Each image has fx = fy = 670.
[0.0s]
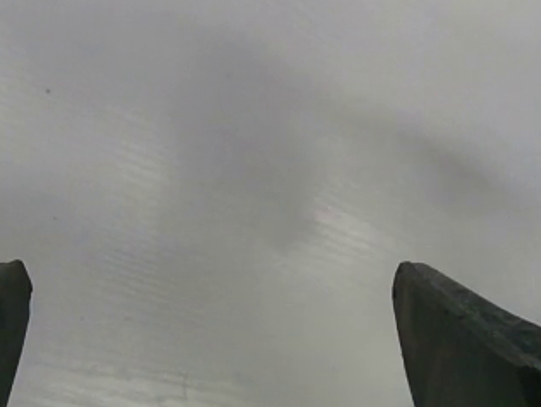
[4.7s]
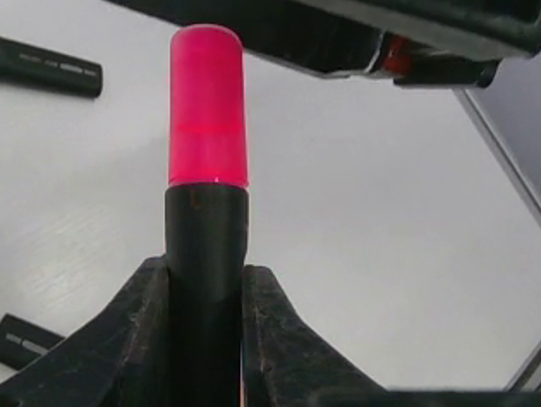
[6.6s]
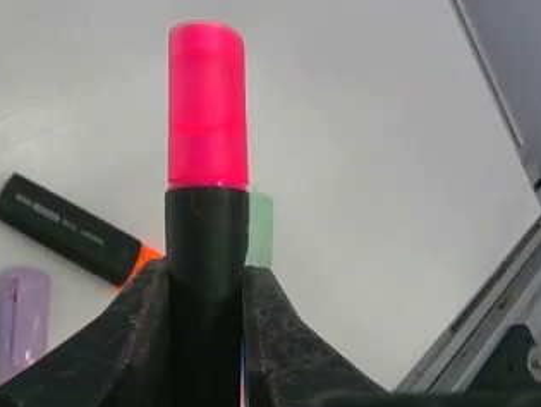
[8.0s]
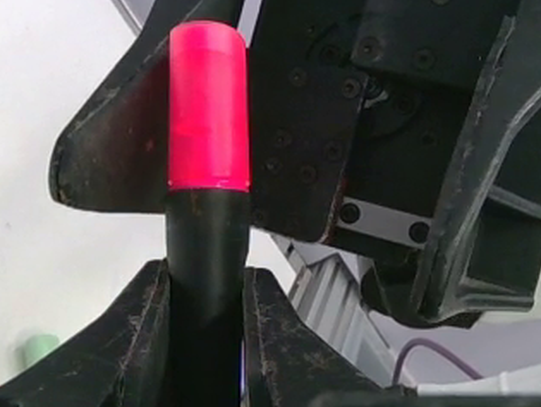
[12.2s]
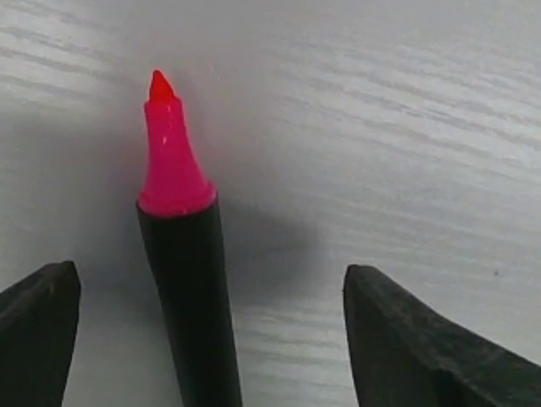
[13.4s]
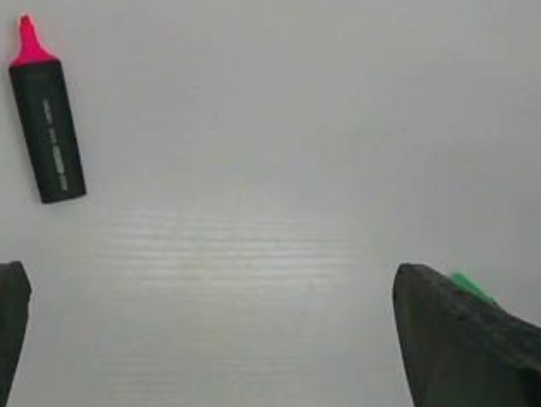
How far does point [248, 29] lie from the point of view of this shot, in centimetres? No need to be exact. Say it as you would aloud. forty-one centimetres
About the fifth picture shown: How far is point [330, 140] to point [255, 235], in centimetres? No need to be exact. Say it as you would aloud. three centimetres
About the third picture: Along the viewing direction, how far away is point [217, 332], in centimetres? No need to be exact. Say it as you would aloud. thirteen centimetres
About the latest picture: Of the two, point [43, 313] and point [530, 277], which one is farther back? point [530, 277]
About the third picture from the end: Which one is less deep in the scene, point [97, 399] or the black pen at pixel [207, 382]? point [97, 399]
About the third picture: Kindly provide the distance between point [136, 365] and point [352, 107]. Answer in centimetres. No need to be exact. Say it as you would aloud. forty-four centimetres
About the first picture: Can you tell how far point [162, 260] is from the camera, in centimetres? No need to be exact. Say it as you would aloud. twenty-eight centimetres
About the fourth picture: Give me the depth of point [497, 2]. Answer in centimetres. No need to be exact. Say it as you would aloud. seventeen centimetres
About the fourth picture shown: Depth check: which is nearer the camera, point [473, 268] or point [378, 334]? point [473, 268]
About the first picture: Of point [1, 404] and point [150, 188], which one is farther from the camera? point [150, 188]
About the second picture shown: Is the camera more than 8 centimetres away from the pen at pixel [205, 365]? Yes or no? yes
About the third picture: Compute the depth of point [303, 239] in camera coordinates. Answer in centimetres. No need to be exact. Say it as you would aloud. forty-four centimetres
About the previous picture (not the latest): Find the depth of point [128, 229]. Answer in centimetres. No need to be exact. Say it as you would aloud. fifteen centimetres
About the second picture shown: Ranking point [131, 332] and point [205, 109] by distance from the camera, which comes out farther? point [205, 109]
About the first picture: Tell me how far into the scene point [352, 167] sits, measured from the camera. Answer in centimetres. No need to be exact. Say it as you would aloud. thirty-two centimetres
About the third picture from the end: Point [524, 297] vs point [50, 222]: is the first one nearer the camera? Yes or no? yes
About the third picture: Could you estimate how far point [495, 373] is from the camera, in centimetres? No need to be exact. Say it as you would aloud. fifty-four centimetres
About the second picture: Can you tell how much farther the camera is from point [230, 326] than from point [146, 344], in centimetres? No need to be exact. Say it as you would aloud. three centimetres
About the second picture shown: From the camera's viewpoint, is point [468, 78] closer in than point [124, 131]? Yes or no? yes
